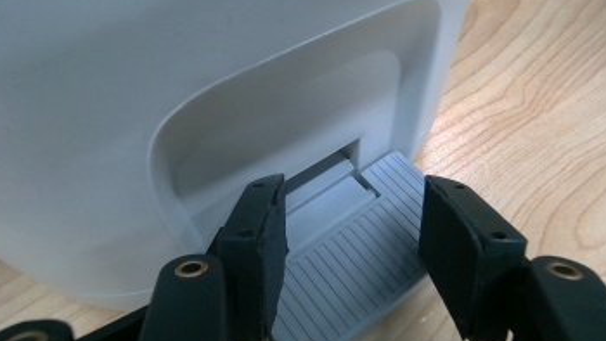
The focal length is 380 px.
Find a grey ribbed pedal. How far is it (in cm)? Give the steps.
Pixel: (355, 269)
Edges: (319, 237), (404, 294)
Size in pixels = √((404 − 319)² + (294 − 237)²) = 102 px
True size ≈ 2.8 cm
Depth = focal length × true size / size in pixels = 380 × 2.8 / 102 = 10.4 cm
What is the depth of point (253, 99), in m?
0.074
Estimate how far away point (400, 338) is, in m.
0.108
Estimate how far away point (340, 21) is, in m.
0.066
